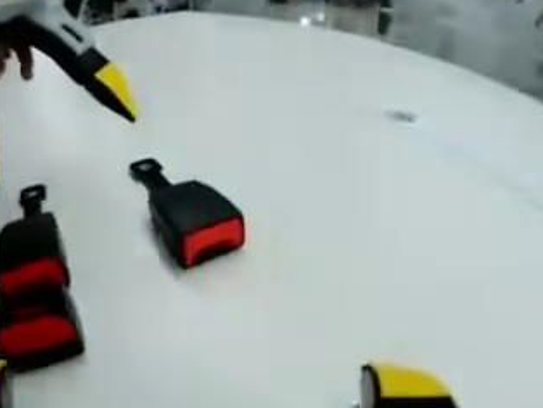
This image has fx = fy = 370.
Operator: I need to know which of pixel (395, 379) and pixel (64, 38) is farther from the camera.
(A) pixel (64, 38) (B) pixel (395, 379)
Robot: (A) pixel (64, 38)
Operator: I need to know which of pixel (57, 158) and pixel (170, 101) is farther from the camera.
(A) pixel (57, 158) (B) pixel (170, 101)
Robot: (B) pixel (170, 101)
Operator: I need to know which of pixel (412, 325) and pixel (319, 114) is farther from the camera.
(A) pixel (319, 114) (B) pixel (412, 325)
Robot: (A) pixel (319, 114)
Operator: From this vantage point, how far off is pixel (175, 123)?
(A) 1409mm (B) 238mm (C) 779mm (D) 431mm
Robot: (D) 431mm
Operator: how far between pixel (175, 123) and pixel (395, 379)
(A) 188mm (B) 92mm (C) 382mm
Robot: (C) 382mm
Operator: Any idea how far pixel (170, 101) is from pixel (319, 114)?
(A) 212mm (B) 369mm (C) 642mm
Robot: (A) 212mm
